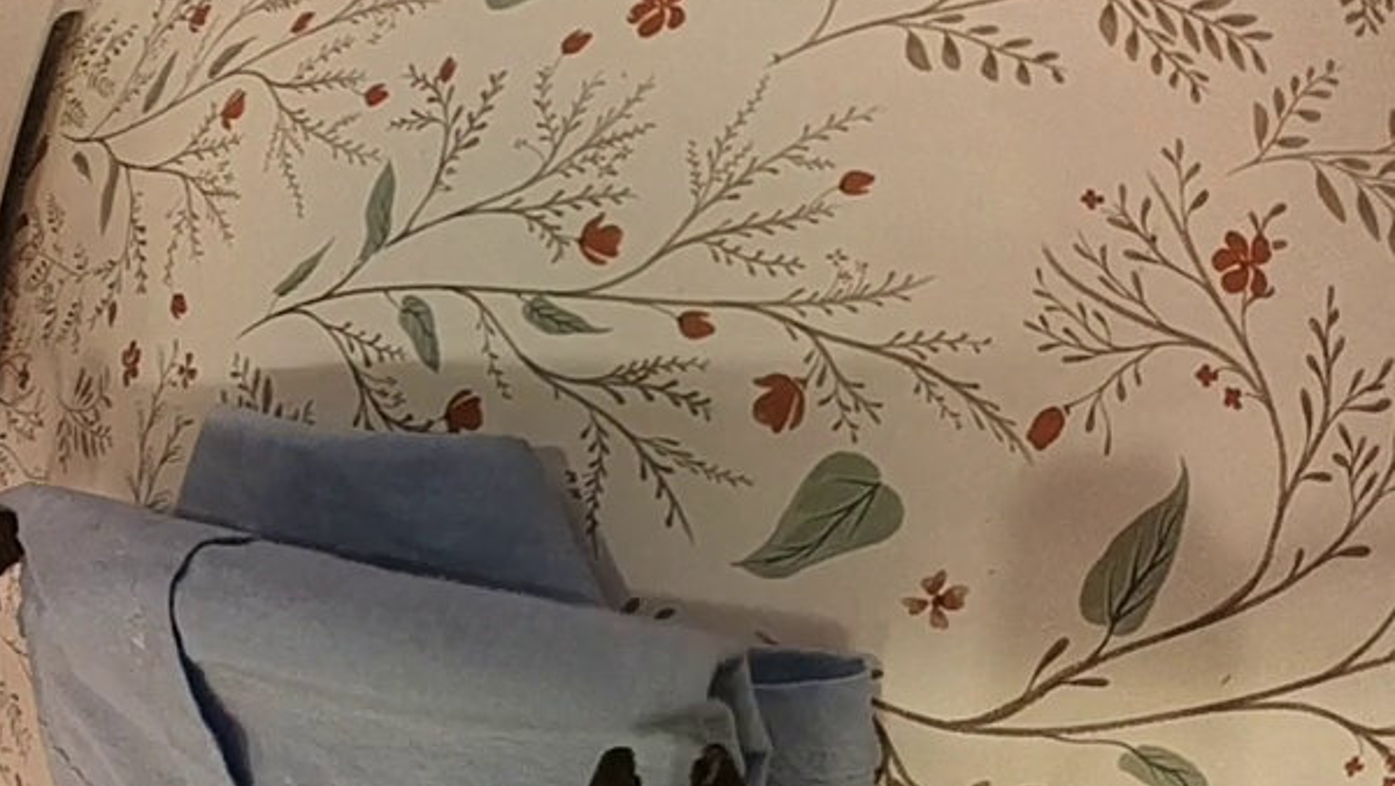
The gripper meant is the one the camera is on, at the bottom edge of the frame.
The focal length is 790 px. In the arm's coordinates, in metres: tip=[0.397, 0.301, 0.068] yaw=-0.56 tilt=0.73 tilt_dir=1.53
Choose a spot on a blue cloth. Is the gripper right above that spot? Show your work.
Blue cloth: pixel (338, 689)
Spot straight below the gripper: (773, 692)
Offset right in the image: about -0.084 m
Offset up in the image: about -0.003 m
Image right, in the arm's axes = (cos(yaw), sin(yaw)) = (cos(-0.56), sin(-0.56)) = (0.847, -0.531)
Image up, in the arm's axes = (-sin(yaw), cos(yaw)) = (0.531, 0.847)
Move = offset right * image right + offset up * image up = -0.084 * (0.847, -0.531) + (-0.003) * (0.531, 0.847) = (-0.073, 0.042) m
Goal = tip + move = (0.397, 0.301) + (-0.073, 0.042) = (0.324, 0.343) m
Length of the move = sqrt((-0.073)^2 + 0.042^2) = 0.084 m
Lined up (within 0.02 m)? 0.084 >= 0.02, so no
